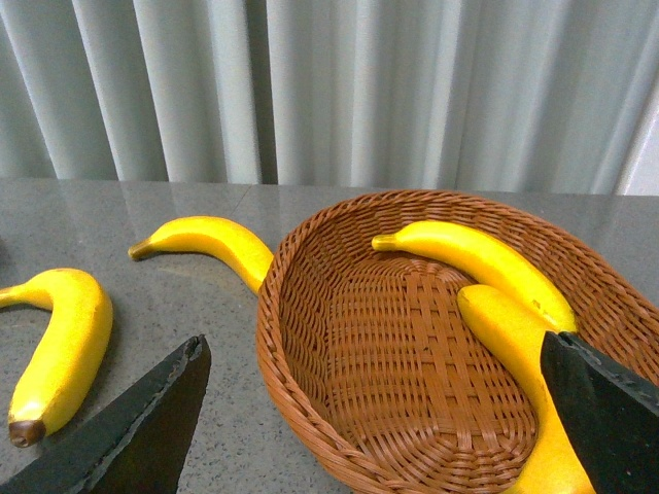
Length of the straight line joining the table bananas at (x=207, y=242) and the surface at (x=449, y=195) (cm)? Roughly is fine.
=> 25 centimeters
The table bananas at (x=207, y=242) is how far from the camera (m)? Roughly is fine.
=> 0.42 meters
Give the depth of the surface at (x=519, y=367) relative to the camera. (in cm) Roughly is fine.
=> 26 centimeters
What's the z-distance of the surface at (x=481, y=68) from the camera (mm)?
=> 570 millimeters
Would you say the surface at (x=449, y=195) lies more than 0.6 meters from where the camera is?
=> No
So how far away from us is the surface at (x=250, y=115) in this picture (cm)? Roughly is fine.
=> 59 centimeters
